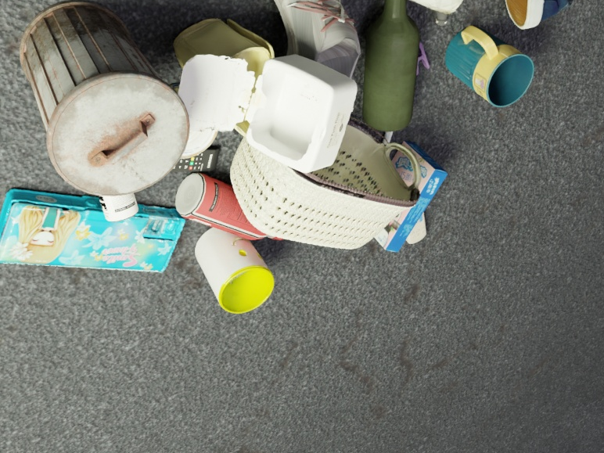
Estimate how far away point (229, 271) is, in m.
0.981
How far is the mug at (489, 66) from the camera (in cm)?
102.8
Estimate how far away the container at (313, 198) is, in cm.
96.0
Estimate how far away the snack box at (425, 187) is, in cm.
112.3
